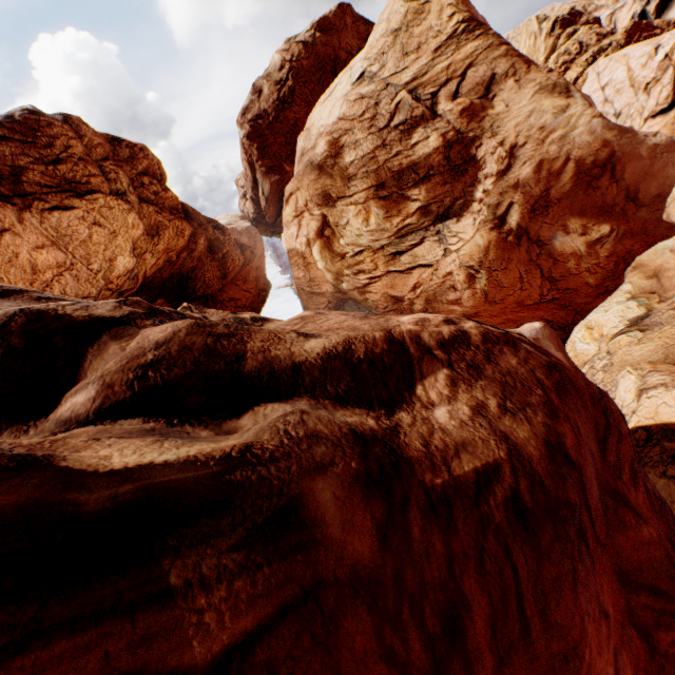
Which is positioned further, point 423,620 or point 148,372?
point 148,372

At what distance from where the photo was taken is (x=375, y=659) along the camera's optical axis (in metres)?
3.02

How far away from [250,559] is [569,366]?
7270 millimetres

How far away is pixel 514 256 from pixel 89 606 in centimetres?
2422

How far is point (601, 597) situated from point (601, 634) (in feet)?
1.49

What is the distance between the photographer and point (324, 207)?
2595cm

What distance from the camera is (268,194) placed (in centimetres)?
4550

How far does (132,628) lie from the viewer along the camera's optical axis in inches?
90.1

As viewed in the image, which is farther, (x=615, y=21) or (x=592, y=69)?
(x=615, y=21)

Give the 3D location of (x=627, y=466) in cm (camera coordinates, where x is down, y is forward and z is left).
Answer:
(247, 646, -554)

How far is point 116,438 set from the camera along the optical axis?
12.4 feet

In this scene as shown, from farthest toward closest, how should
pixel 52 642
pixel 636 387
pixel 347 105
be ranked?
pixel 347 105, pixel 636 387, pixel 52 642

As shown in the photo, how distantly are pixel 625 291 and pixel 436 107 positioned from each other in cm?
1695

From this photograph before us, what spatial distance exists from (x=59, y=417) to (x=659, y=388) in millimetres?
15341

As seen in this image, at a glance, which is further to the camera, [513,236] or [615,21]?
[615,21]

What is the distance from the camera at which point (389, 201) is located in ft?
79.9

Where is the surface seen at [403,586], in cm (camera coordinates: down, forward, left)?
(257, 348, -68)

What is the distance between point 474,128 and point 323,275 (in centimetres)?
1428

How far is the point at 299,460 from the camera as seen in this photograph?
369 cm

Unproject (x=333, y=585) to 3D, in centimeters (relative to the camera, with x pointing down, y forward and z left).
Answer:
(231, 314, 3)

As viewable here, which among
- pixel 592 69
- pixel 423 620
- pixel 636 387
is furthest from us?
pixel 592 69

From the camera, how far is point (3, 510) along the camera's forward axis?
2383mm

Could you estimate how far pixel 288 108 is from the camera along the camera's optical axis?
4262 cm
